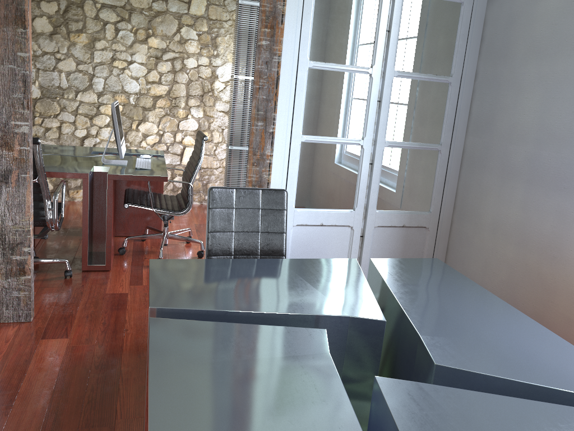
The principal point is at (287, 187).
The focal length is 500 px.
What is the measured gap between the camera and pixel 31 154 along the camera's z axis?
8.83ft

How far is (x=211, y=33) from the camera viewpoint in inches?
217

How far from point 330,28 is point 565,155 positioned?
142 cm

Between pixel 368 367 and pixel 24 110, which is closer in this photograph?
pixel 368 367

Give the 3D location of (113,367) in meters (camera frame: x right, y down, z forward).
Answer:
(-0.87, 0.90, 2.49)

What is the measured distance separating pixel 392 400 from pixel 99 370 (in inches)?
66.5

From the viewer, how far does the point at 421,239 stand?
11.0 feet

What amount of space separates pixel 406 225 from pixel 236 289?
165cm

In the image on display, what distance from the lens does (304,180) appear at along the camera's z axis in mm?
3031

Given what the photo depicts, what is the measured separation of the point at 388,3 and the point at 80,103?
371 centimetres

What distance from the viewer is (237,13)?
8.97 feet

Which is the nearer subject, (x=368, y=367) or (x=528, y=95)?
(x=368, y=367)

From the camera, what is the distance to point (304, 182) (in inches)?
119

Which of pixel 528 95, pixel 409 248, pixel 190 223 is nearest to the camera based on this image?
pixel 528 95

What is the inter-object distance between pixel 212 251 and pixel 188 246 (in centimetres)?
192

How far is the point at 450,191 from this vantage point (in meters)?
3.30

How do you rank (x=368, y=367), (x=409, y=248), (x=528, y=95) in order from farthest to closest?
(x=409, y=248) > (x=528, y=95) > (x=368, y=367)

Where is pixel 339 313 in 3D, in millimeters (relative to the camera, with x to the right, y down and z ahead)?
(193, 463, 1829)

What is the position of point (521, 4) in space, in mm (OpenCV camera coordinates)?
(1320, -1031, 2799)

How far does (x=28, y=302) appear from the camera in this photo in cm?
283

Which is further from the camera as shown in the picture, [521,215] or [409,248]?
[409,248]

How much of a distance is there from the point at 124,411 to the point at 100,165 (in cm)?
212

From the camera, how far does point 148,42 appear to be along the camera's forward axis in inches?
211
